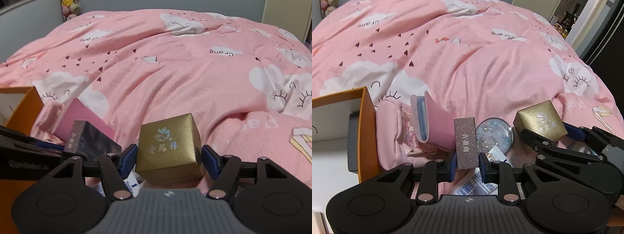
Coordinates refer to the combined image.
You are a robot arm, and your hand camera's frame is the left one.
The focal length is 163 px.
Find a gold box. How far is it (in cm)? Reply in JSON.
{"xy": [170, 148], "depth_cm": 13.1}
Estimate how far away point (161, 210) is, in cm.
4.6
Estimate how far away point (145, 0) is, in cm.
160.6
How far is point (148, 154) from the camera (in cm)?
13.3
